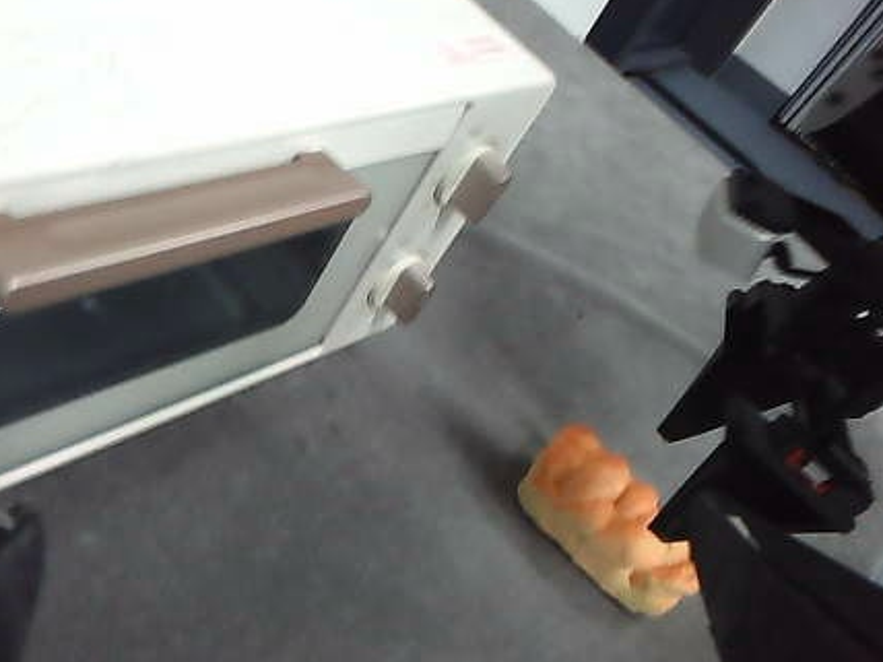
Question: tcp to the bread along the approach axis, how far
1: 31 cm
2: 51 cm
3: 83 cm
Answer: 1

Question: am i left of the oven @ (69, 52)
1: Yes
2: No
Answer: 2

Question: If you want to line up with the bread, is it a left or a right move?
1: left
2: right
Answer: 2

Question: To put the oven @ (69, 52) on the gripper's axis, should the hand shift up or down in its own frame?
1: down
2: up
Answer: 2

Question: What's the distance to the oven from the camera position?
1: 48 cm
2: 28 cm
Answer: 2

